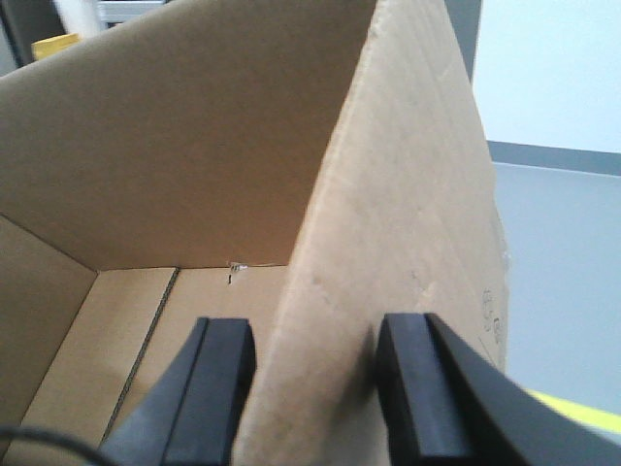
Prompt: Please verify whether the lens is less than 50 cm from the open box located at (195, 146).
Response: Yep

Prompt: is the spot at pixel (357, 433) more distant from the lens than the spot at pixel (420, 29)
Response: Nope

Prompt: Distance of the spot at pixel (435, 349) from the lens?
Response: Maybe 9.4 cm.

Prompt: Find the distance between the spot at pixel (97, 150) and the camera.
Response: The depth is 29.5 cm.

Prompt: Could you estimate how much farther the spot at pixel (138, 219) is from the camera than the spot at pixel (212, 423)?
Response: Roughly 28.6 cm.

Prompt: Camera distance of the spot at pixel (471, 439)?
Response: 7.4 cm from the camera.

